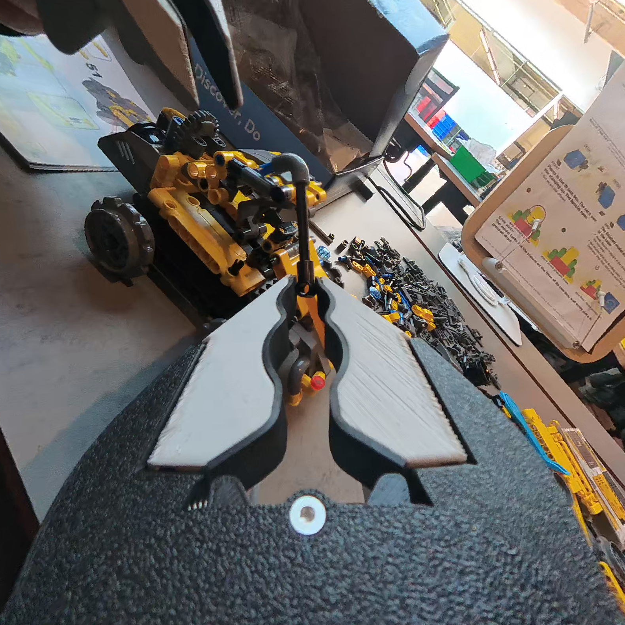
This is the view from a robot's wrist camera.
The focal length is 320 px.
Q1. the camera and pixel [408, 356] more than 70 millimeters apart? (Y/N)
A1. Y

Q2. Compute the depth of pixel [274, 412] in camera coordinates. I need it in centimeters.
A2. Somewhere near 7.3 centimeters.

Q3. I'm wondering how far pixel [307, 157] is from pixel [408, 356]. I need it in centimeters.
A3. The distance is about 27.8 centimeters.

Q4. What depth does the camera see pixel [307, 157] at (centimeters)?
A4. I'd estimate 31.2 centimeters.

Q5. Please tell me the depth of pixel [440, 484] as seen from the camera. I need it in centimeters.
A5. It's roughly 6.1 centimeters from the lens.

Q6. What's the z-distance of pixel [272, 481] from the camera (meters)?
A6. Estimated at 0.158 meters.

